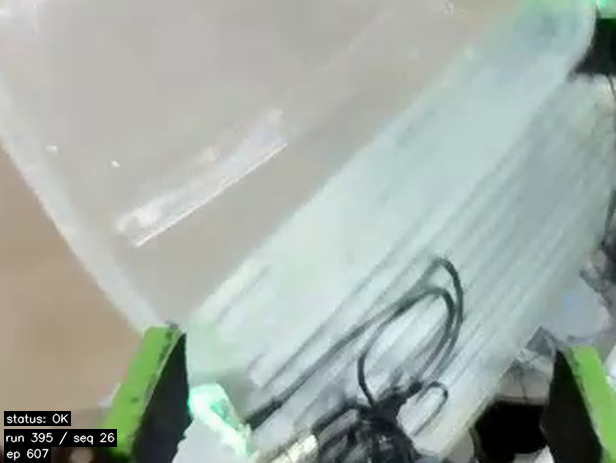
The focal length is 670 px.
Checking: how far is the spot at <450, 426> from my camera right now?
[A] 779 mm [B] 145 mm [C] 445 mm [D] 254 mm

[A] 779 mm

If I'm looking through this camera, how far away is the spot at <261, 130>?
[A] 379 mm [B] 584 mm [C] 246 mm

[A] 379 mm

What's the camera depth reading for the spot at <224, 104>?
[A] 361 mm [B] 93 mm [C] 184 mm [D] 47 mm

[A] 361 mm

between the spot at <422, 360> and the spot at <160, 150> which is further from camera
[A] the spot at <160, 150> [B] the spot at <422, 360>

[B] the spot at <422, 360>

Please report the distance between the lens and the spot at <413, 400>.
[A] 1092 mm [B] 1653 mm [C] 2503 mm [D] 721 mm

[D] 721 mm

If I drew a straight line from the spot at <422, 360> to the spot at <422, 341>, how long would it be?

23 mm

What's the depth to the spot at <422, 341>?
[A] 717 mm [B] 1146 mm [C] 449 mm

[A] 717 mm

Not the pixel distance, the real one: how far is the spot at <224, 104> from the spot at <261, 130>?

29 mm

